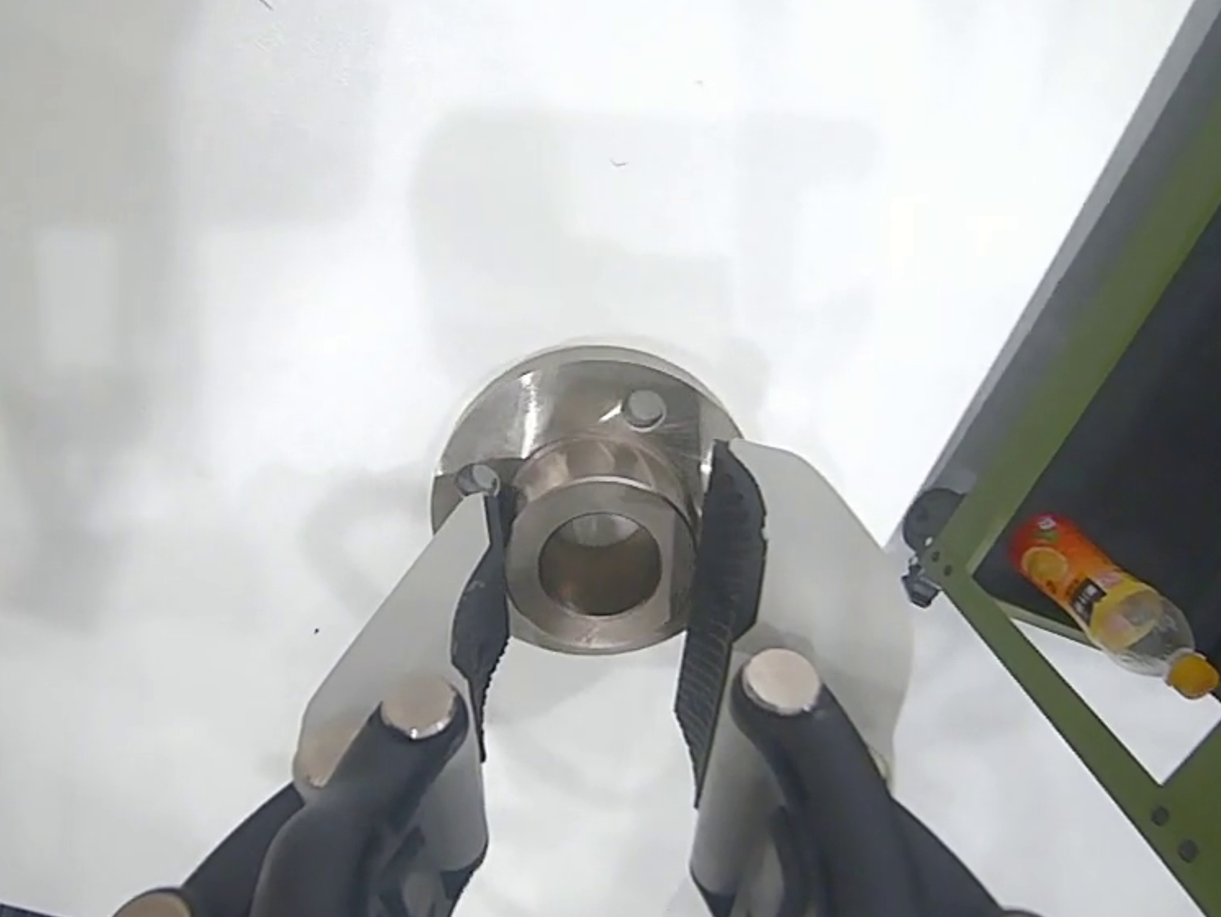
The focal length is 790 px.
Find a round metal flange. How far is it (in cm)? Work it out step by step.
Pixel: (598, 438)
Edge pixels: (534, 643), (614, 347)
Span in pixels = √((614 - 534)² + (643 - 347)²) = 307 px
True span ≈ 5.0 cm
Depth = focal length × true span / span in pixels = 790 × 5.0 / 307 = 12.9 cm
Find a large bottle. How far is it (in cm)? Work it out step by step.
Pixel: (1121, 613)
Edge pixels: (1016, 530), (1213, 687)
Span in pixels = √((1213 - 1016)² + (687 - 530)²) = 252 px
True span ≈ 19.6 cm
Depth = focal length × true span / span in pixels = 790 × 19.6 / 252 = 61.4 cm
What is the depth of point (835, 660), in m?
0.088
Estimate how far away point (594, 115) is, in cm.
11.3
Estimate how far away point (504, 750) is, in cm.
16.4
